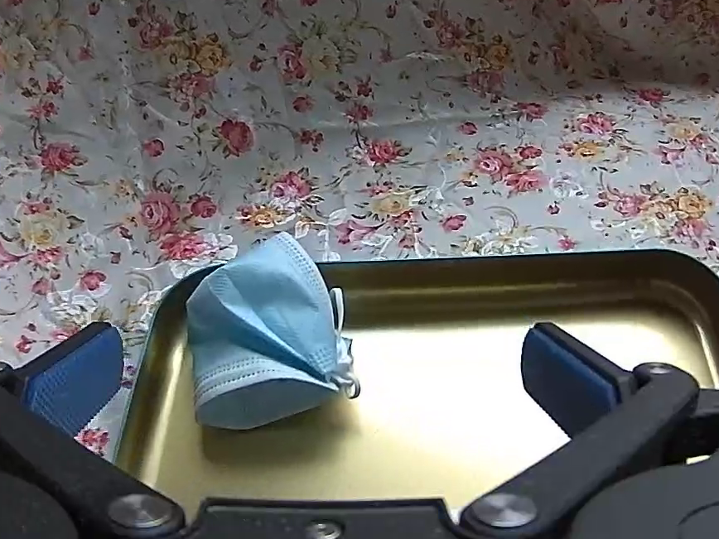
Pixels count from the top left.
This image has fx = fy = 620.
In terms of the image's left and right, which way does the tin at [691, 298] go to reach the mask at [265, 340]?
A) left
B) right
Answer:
A
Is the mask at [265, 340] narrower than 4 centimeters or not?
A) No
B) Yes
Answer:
A
